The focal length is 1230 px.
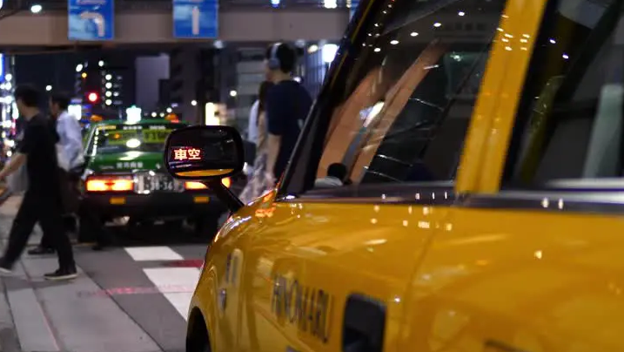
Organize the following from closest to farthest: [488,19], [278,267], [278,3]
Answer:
1. [488,19]
2. [278,267]
3. [278,3]

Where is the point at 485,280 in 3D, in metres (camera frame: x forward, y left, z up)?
(1.47, -0.20, -0.12)

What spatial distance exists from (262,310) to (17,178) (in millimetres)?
9264

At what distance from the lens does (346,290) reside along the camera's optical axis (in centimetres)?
194

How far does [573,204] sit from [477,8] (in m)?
0.85

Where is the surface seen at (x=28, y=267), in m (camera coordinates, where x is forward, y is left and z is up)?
(12.47, 2.90, -0.94)

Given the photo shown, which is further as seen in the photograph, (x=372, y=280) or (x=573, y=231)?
(x=372, y=280)

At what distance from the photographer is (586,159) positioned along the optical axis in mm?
1640

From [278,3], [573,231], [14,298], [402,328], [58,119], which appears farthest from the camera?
[278,3]

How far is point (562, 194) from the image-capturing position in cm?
147

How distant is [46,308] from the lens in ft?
31.6

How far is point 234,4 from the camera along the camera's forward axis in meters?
46.7

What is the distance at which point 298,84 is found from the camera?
9269 mm

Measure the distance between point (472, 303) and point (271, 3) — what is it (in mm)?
47292

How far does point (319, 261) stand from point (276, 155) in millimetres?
6894

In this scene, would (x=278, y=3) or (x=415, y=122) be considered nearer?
(x=415, y=122)

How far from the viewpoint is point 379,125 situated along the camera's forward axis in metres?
2.66

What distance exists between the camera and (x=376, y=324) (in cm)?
176

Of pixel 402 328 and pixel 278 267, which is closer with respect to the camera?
pixel 402 328

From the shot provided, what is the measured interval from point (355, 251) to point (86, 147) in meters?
14.2

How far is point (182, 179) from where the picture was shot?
3.60 meters

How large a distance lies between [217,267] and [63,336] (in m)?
5.26

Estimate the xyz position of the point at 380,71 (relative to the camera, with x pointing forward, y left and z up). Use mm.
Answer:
(2712, -150, 229)
